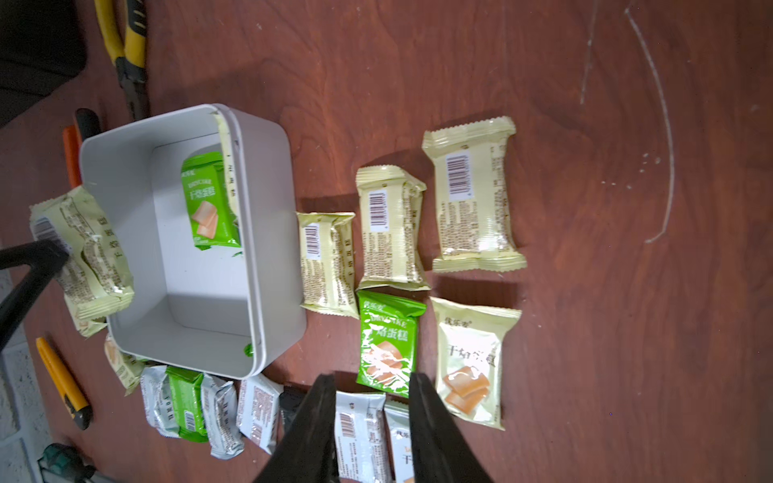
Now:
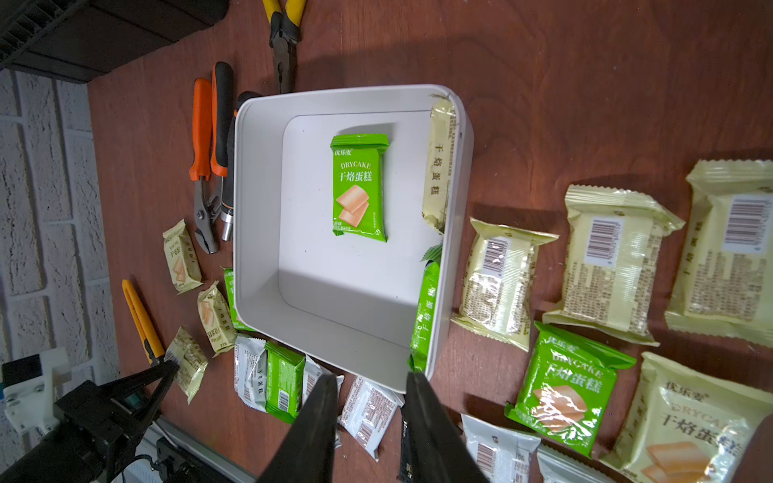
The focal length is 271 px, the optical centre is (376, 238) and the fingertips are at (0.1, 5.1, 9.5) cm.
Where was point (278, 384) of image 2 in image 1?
[182, 405]
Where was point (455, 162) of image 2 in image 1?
[235, 165]
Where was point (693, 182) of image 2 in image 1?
[426, 150]
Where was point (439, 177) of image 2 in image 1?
[233, 180]
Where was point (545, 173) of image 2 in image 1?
[342, 162]
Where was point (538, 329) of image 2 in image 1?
[358, 297]
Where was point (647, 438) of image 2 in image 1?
[442, 370]
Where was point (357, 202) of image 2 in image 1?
[208, 215]
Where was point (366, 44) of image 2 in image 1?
[198, 75]
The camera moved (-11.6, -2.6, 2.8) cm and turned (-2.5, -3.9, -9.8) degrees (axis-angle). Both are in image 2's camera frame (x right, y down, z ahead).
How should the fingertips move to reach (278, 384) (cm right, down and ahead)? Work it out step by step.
Same point in image 1: (182, 405)
Lens distortion: small
With the camera's turn undone = (182, 405) rotated by (2.5, 3.9, 9.8) degrees = (190, 351)
Disparity in x = 190 - 278 = -88 px
Pixels from centre = 190 - 376 = -186 px
Depth = (focal length · move right - pixels from centre · move ahead) / disparity = (271 · (-11.6) - (-186) · 2.8) / (-88) = (-3143.6 - (-520.8)) / (-88) = -2622.8 / (-88) = 29.8 cm
Right of the camera ≈ -10.8 cm
Down from the camera ≈ 14.9 cm
From the fingertips = (right, down, depth) - fingertips = (-10.8, 14.9, 29.8) - (0.1, 5.1, 9.5) = (-10.9, 9.8, 20.3) cm
Is that point where the fingertips would close? no
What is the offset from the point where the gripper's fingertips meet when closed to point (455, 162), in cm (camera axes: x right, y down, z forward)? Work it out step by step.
Same point in image 1: (235, 165)
Lens distortion: small
With the camera's turn undone = (235, 165) rotated by (2.5, 3.9, 9.8) degrees = (271, 134)
Disparity in x = 271 - 455 = -184 px
Pixels from centre = 271 - 376 = -105 px
Depth = (focal length · move right - pixels from centre · move ahead) / disparity = (271 · (-11.6) - (-105) · 2.8) / (-184) = (-3143.6 - (-294)) / (-184) = -2849.6 / (-184) = 15.5 cm
Right of the camera ≈ 4.5 cm
Down from the camera ≈ -4.1 cm
From the fingertips = (right, down, depth) - fingertips = (4.5, -4.1, 15.5) - (0.1, 5.1, 9.5) = (4.4, -9.2, 6.0) cm
Is that point where the fingertips would close? no
